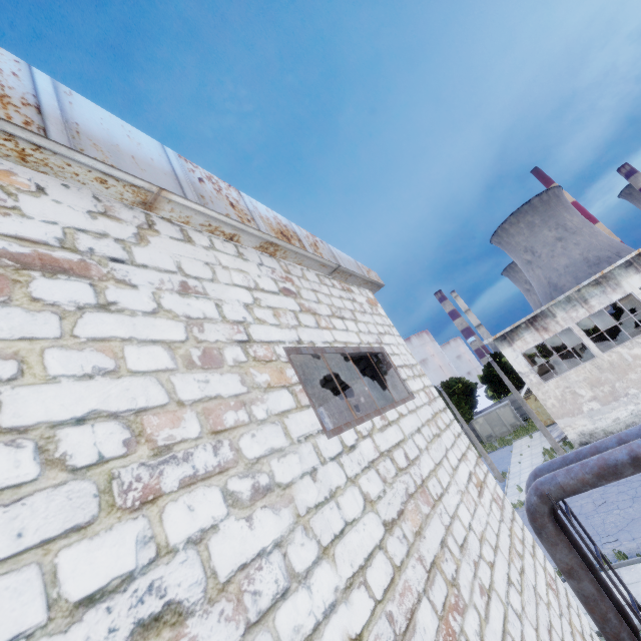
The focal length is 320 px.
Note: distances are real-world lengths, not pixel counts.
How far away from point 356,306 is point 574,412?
25038 mm

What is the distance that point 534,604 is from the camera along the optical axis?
413 centimetres

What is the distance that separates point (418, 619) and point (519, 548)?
343cm

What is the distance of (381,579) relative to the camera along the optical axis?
2488mm

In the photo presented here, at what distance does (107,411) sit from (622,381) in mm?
29392

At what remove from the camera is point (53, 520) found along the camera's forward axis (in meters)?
1.36

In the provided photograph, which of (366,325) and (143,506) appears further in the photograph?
(366,325)

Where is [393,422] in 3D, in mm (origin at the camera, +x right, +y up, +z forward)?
(970, -1358, 4281)

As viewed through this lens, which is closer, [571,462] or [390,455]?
[390,455]

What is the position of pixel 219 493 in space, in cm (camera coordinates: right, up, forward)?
(-61, -105, 196)

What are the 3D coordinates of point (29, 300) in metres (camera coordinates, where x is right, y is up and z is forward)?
(-1.65, 0.11, 1.81)

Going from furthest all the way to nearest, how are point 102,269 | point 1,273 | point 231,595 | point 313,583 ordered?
point 102,269
point 313,583
point 1,273
point 231,595

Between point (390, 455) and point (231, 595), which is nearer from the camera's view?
point (231, 595)

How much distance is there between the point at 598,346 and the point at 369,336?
43.4m

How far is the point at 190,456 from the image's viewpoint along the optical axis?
196 centimetres

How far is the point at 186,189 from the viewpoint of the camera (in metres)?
3.29

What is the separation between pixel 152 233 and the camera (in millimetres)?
2957

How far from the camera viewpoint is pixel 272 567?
1.92 meters

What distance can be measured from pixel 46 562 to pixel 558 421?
29281 mm

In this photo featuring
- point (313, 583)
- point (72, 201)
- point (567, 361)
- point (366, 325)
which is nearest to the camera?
point (313, 583)

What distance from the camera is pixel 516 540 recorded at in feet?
16.3

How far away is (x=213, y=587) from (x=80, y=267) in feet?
6.92

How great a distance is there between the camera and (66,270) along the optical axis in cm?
209
